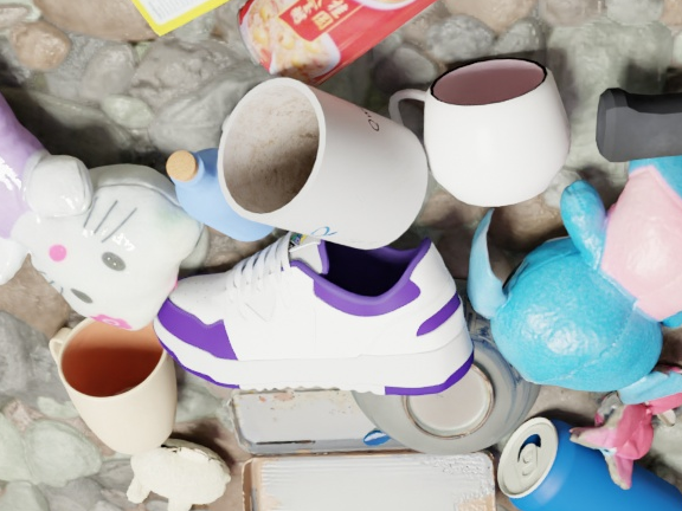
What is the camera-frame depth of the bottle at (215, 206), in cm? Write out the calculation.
Edges: (178, 150), (245, 242)
True span across the line of sight ≈ 7.2 cm
Span in the image = √((245 - 178)² + (242 - 150)²) = 114 px
Focal length ≈ 1090 px
Depth = focal length × true span / span in the image = 1090 × 7.2 / 114 = 68.8 cm
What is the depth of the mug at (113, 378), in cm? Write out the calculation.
Edges: (113, 326), (114, 451)
True span across the line of sight ≈ 9.9 cm
Span in the image = √((114 - 113)² + (451 - 326)²) = 125 px
Depth = focal length × true span / span in the image = 1090 × 9.9 / 125 = 86.3 cm
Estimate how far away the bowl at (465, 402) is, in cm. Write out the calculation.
Edges: (392, 440), (508, 361)
True span across the line of sight ≈ 10.4 cm
Span in the image = √((508 - 392)² + (440 - 361)²) = 140 px
Depth = focal length × true span / span in the image = 1090 × 10.4 / 140 = 81.0 cm
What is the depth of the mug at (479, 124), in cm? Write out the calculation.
Edges: (391, 118), (568, 119)
True span across the line of sight ≈ 11.1 cm
Span in the image = √((568 - 391)² + (119 - 118)²) = 177 px
Depth = focal length × true span / span in the image = 1090 × 11.1 / 177 = 68.4 cm
